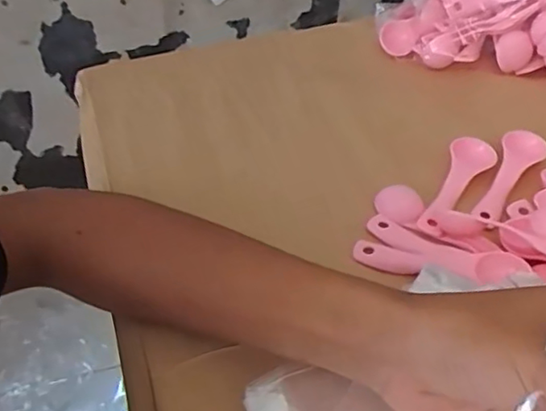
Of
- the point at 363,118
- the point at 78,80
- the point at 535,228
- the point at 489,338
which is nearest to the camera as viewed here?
the point at 489,338

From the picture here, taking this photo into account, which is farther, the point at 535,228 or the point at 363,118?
the point at 363,118

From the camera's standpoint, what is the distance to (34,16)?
40.97 inches

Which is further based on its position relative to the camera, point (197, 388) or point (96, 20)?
point (96, 20)

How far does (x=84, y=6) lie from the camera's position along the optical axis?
104.5 cm

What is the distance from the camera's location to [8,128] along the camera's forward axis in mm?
1184

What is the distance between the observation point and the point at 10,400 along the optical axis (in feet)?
3.91

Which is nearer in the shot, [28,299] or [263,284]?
[263,284]

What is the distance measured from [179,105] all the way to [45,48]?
685 millimetres

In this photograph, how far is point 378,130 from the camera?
1.641 feet

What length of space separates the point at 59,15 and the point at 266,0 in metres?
0.38

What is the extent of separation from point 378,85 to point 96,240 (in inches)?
12.10

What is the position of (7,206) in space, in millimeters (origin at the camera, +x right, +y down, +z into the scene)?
(-160, 1, 357)

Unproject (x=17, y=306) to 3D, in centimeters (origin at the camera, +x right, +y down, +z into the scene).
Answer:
(-57.1, 22.6, 132.1)

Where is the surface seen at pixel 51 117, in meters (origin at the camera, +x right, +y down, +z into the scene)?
(-0.446, -0.178, 1.187)

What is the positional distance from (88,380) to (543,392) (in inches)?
45.18

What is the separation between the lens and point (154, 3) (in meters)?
1.07

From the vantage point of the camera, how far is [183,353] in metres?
0.34

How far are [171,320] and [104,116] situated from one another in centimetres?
26.3

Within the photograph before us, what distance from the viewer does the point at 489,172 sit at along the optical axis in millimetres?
454

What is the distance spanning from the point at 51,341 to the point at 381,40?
3.299ft

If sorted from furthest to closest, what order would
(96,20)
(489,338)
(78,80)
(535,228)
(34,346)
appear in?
(34,346), (96,20), (78,80), (535,228), (489,338)

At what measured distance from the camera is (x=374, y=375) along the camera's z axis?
26.2 cm
